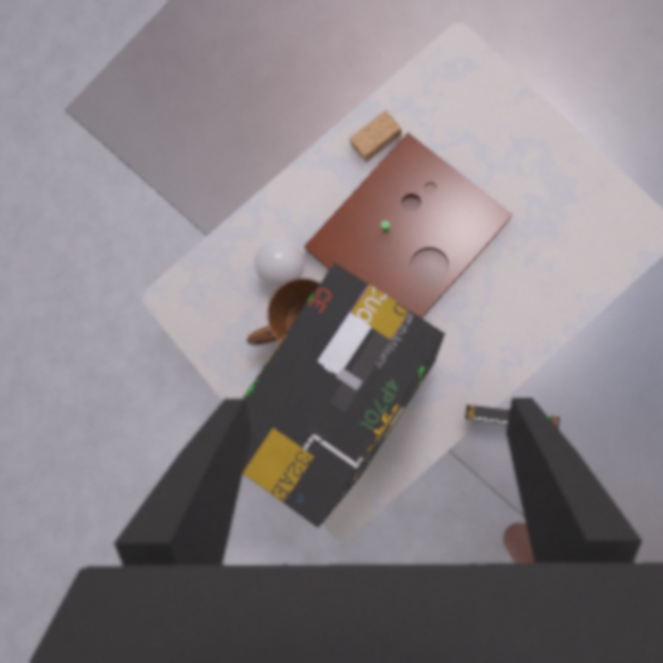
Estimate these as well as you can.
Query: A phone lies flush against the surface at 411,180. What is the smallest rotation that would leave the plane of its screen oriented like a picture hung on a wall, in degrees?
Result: 90
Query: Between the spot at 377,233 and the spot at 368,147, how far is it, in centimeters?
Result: 10
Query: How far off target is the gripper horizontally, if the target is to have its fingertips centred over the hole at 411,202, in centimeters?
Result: 23
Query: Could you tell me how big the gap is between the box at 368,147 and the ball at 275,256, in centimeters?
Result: 13
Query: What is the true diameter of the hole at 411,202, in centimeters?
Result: 2
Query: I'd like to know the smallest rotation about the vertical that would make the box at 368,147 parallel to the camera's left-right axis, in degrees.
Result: 38
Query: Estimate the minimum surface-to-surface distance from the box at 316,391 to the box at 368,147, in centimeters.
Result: 19
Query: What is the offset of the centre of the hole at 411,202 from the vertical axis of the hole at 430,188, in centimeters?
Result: 3
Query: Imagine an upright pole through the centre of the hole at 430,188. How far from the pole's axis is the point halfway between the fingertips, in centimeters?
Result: 25
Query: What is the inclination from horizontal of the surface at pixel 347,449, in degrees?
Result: 0
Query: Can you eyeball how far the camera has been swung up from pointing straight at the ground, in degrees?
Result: 13
